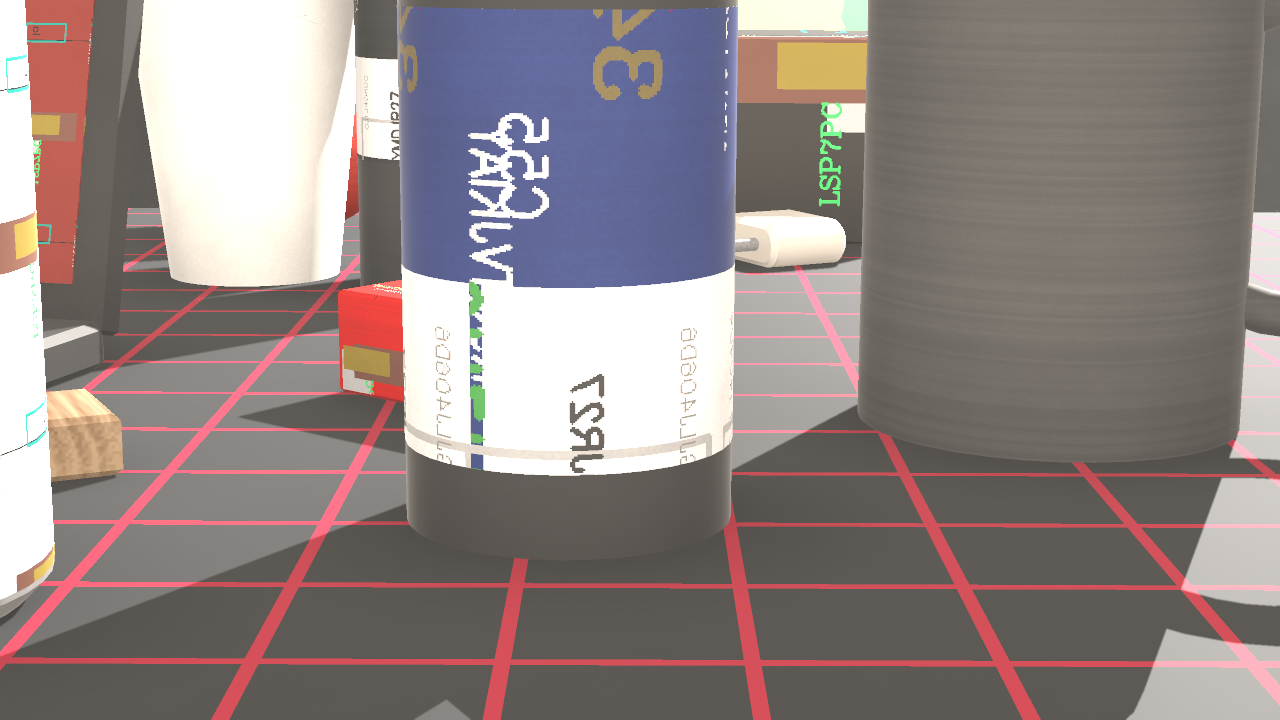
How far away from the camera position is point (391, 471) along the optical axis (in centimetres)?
40.7

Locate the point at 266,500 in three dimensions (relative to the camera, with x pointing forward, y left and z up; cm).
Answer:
(38.5, 7.1, -2.7)

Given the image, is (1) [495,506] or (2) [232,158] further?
(2) [232,158]

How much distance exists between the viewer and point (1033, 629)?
0.31 meters

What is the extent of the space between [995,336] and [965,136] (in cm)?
4.1

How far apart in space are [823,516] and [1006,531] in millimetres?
34

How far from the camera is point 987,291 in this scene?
1.361 ft

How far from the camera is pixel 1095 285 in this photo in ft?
1.34

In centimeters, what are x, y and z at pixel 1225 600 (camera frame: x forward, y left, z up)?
(32.8, -9.4, -3.9)

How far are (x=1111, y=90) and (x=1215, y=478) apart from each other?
0.261ft

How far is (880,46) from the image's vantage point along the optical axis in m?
0.43

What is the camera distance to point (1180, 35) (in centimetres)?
40.2

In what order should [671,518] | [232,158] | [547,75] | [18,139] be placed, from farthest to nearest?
[232,158], [671,518], [547,75], [18,139]

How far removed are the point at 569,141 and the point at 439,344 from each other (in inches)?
1.71

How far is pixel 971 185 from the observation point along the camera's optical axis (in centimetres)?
41.3

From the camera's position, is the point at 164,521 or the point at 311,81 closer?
the point at 164,521

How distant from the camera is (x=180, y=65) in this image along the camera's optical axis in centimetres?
61.1
